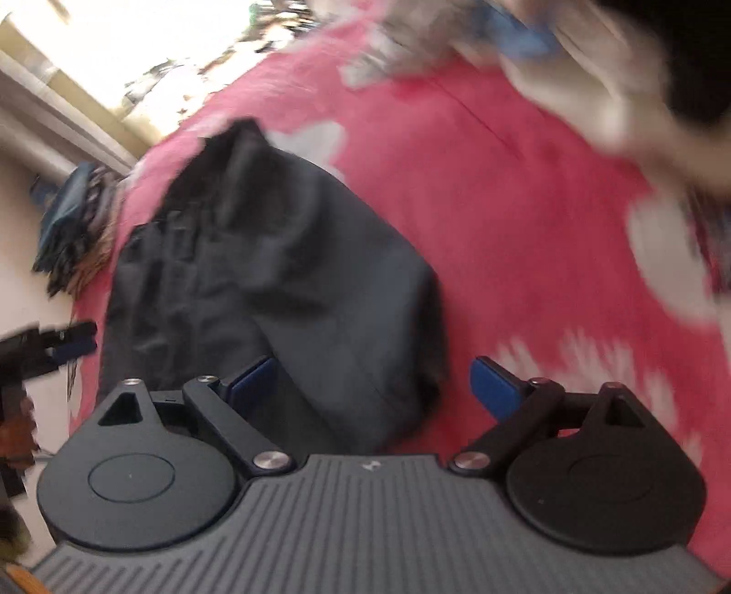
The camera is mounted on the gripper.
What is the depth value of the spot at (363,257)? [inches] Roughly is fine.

11 in

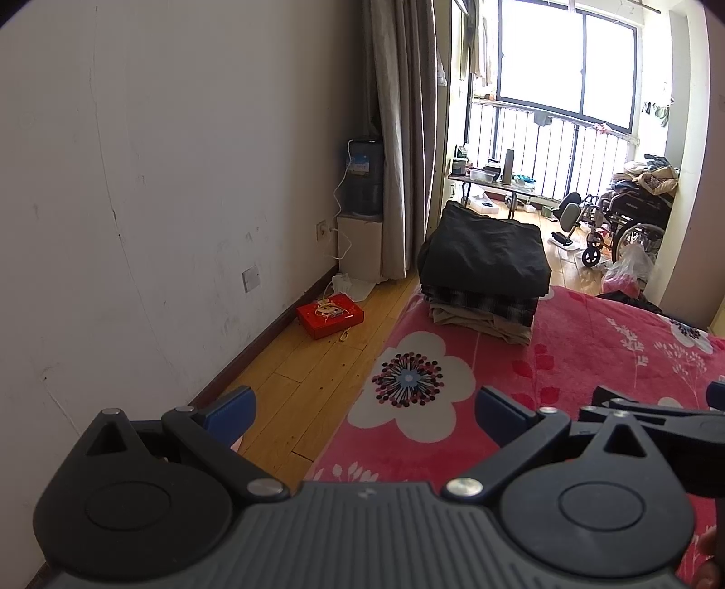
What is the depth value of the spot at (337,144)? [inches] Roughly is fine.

59 in

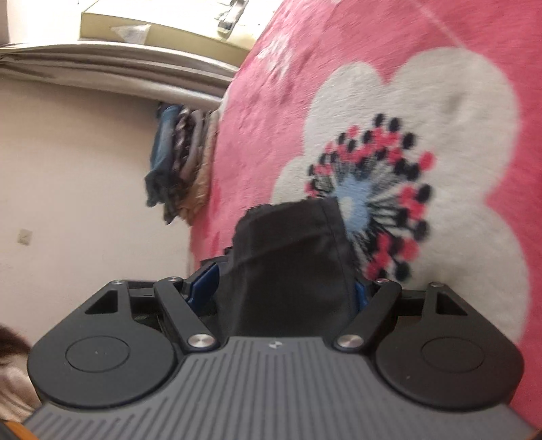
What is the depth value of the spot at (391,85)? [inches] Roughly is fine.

6 in

